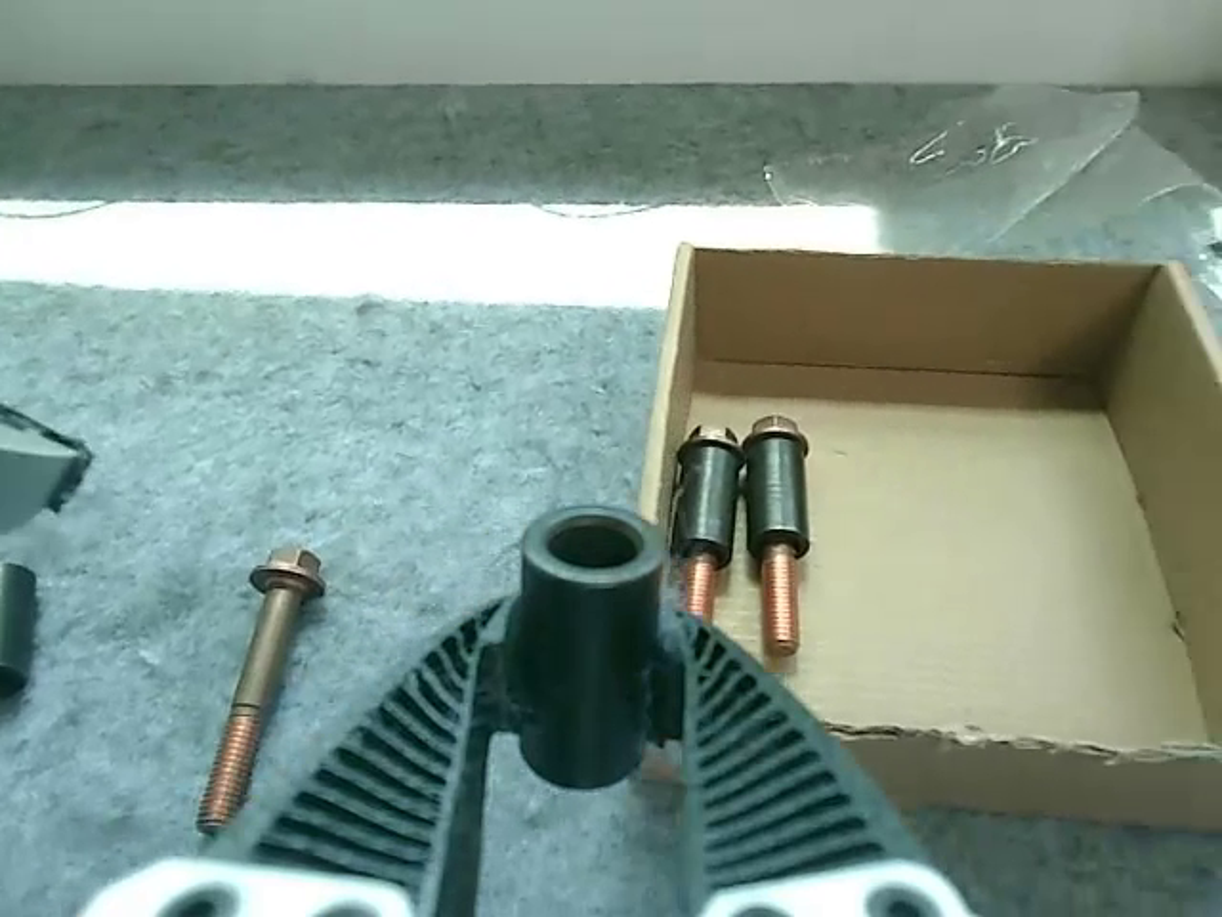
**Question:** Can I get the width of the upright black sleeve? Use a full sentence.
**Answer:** The upright black sleeve measures 0.019 metres across.

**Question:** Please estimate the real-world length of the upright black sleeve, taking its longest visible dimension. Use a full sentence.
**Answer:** Physically, the upright black sleeve is about 0.037 metres in length.

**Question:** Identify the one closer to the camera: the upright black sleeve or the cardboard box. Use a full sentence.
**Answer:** Looking at the upright black sleeve and the cardboard box, the camera sits closer to the upright black sleeve.

